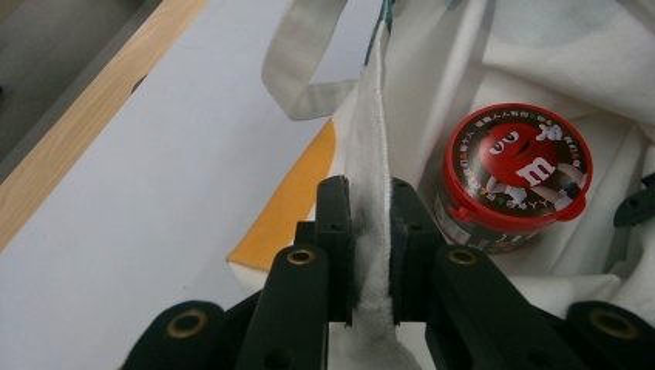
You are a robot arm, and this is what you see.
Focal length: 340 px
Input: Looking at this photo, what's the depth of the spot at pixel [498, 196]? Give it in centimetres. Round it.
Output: About 15 cm from the camera.
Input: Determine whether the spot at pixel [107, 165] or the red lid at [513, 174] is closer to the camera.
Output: The red lid at [513, 174] is closer to the camera.
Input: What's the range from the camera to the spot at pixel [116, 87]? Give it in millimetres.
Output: Roughly 376 mm.
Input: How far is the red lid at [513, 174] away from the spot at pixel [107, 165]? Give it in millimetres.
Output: 325 mm or so.
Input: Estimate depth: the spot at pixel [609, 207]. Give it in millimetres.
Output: Somewhere near 202 mm.
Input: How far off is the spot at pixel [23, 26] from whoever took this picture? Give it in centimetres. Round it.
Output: 153 cm from the camera.
